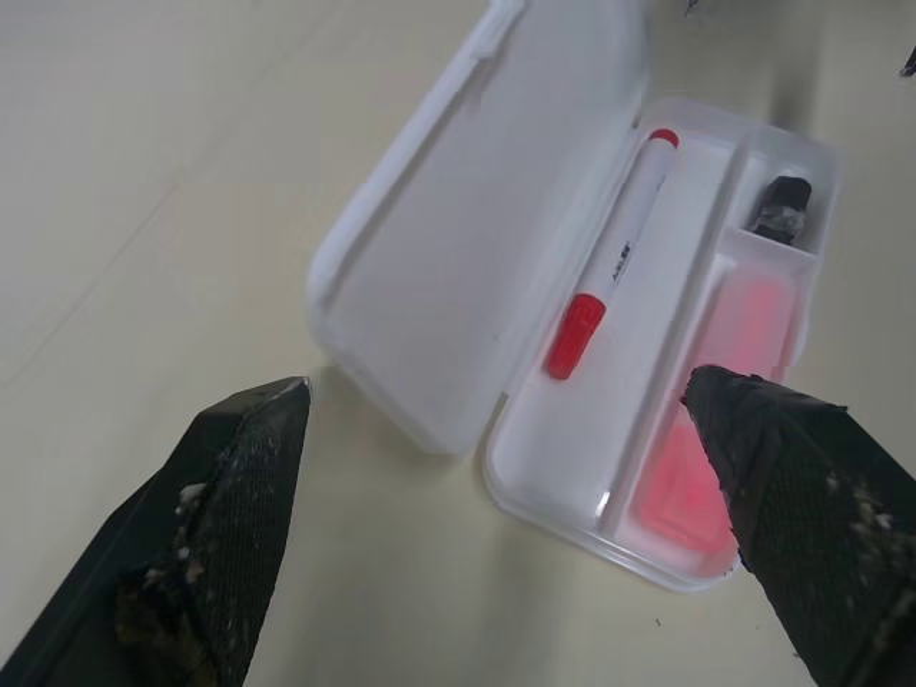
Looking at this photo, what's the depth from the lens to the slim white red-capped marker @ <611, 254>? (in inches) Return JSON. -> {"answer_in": 8.7}
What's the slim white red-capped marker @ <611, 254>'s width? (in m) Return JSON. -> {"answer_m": 0.014}
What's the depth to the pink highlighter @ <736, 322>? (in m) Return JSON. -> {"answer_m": 0.216}
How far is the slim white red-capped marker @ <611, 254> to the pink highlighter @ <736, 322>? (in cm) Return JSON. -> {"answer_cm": 5.4}
